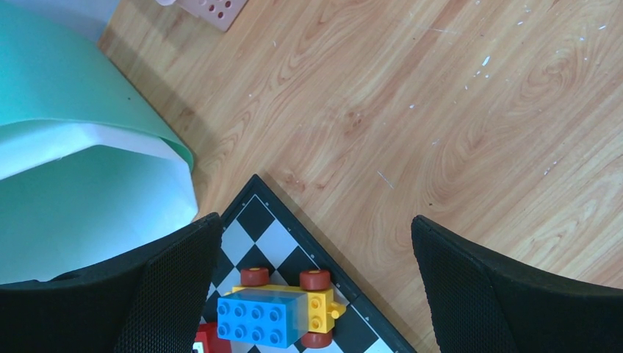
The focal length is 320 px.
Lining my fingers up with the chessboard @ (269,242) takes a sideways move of 49 millimeters to the left.
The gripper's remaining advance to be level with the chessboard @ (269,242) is 74 millimeters.
